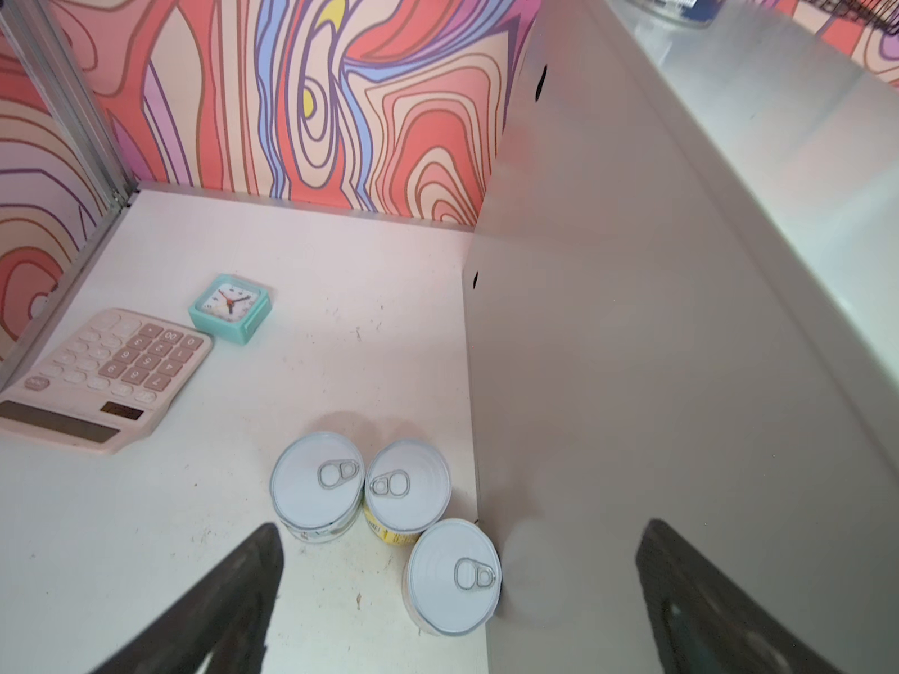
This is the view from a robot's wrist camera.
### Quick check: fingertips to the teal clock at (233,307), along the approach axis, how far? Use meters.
0.335

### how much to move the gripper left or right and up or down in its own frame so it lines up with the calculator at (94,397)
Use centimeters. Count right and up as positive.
[-33.0, -11.7]

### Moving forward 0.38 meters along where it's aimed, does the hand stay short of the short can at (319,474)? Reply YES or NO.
NO

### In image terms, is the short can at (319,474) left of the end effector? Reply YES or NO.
YES

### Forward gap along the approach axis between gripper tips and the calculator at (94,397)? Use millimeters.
225

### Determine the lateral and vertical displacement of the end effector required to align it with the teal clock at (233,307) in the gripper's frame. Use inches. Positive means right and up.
[-9.9, -3.2]

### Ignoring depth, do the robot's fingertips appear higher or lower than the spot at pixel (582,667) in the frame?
higher

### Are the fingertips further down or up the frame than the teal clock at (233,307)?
down

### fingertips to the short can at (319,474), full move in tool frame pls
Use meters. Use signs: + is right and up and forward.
[-0.115, -0.154, 0.172]

